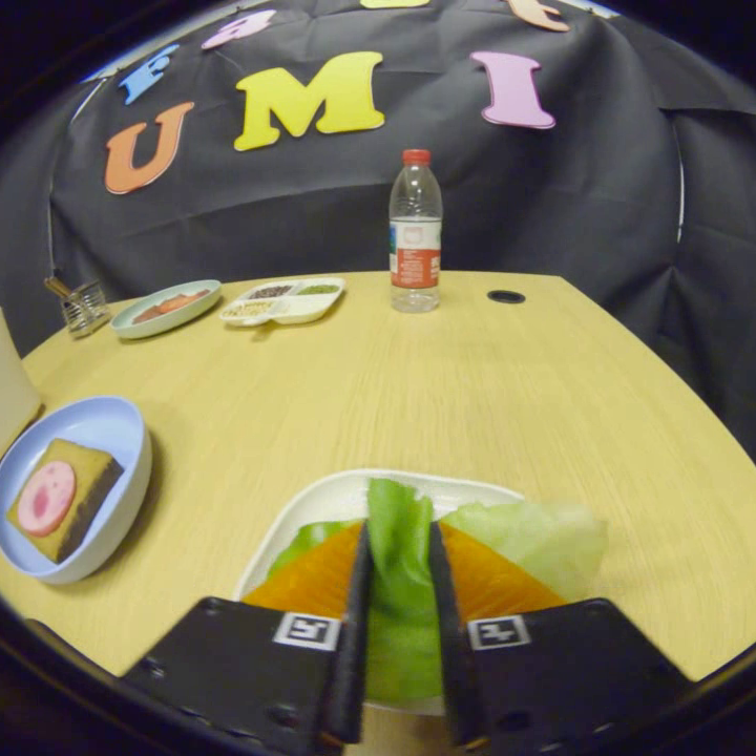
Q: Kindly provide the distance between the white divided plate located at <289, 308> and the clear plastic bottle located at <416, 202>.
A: 223 mm
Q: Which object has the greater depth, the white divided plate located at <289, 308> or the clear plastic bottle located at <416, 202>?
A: The white divided plate
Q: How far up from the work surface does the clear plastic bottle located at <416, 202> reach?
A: 214 mm
